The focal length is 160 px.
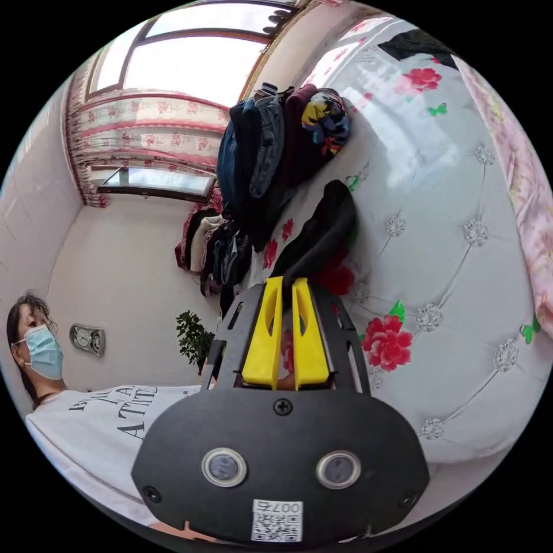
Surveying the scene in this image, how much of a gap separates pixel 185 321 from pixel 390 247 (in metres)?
1.377

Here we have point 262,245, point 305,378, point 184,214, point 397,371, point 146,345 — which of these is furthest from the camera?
point 184,214

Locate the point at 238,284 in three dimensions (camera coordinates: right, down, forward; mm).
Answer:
(-297, 23, 1238)

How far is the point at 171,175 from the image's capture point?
4.742ft

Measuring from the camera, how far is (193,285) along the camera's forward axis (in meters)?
1.704

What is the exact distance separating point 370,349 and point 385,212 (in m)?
0.218

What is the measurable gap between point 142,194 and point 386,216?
210.8 centimetres

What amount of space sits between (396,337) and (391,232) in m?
0.153

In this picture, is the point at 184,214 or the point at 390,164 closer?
the point at 390,164

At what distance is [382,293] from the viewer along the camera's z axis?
8.25 inches

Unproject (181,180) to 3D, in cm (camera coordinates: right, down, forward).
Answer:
(-112.3, -119.5, 148.9)

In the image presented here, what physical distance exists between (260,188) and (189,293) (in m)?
1.550

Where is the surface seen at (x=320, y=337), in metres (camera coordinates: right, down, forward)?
(0.022, 0.027, 0.074)

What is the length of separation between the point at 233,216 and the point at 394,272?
0.652 m

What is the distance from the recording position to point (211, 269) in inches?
40.03

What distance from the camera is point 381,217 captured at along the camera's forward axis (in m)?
0.219

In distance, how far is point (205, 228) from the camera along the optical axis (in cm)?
85.9

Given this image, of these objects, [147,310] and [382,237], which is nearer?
[382,237]

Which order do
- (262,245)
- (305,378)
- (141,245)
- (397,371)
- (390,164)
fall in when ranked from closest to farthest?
(305,378), (397,371), (390,164), (262,245), (141,245)

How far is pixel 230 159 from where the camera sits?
16.10 inches

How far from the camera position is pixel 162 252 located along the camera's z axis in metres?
1.651

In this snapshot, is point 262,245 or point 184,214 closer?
point 262,245

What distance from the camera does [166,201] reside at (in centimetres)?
182.0
